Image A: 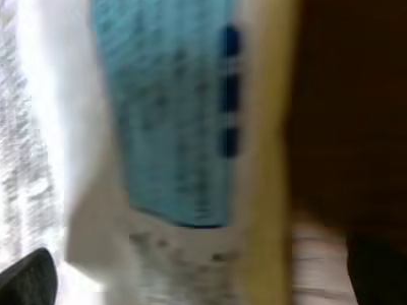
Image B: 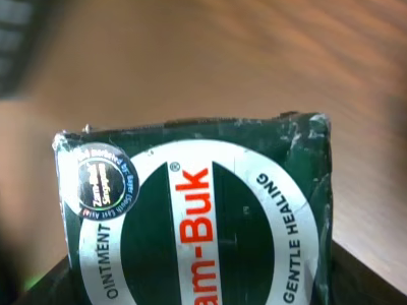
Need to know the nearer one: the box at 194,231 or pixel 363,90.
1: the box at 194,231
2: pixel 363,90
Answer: 1
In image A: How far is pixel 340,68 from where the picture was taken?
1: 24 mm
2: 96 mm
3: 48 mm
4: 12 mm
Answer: 2
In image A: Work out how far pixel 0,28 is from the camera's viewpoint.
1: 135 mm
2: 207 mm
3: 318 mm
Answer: 1
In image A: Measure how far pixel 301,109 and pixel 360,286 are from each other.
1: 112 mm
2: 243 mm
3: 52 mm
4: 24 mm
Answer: 3
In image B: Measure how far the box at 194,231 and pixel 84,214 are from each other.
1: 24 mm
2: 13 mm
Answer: 1
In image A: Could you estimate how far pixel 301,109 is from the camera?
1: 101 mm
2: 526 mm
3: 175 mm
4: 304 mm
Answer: 1
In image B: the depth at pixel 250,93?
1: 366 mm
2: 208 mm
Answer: 2
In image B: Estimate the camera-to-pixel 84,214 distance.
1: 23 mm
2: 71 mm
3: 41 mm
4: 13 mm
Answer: 2
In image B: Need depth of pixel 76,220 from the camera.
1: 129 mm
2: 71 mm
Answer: 2
